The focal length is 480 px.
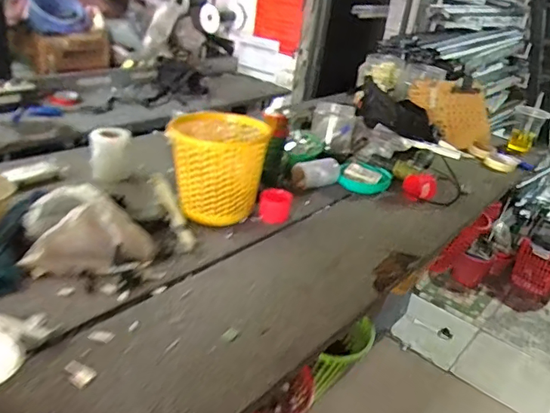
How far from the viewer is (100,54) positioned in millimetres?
2460

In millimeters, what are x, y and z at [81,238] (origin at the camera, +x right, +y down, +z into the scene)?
(-349, 57, 870)

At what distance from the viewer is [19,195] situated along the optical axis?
3.194 feet

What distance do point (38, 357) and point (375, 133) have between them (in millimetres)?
1195

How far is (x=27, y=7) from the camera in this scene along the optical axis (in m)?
1.908

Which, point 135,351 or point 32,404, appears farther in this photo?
point 135,351

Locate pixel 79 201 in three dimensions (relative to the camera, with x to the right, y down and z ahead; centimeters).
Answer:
(-38.4, -1.0, 94.6)

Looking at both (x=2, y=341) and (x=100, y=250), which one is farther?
(x=100, y=250)

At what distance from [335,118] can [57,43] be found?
1.407 meters

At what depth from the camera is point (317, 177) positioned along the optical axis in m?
1.270

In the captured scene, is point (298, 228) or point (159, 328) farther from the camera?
point (298, 228)

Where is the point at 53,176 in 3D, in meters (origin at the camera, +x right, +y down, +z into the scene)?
(-0.540, -0.074, 1.171)

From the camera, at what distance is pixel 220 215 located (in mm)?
1031

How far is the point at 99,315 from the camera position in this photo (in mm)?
767

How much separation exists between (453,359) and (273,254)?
6.464 ft

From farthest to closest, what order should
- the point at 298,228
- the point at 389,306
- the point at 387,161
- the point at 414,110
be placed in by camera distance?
the point at 389,306
the point at 414,110
the point at 387,161
the point at 298,228

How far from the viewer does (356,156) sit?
148.5 cm

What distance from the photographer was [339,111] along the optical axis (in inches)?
58.89

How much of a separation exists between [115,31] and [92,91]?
16.17 inches

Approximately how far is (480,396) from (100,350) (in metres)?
2.169

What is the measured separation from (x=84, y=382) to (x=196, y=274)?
0.295 m

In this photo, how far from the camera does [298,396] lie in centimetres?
111.4

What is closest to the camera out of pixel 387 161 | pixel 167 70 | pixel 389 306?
pixel 387 161
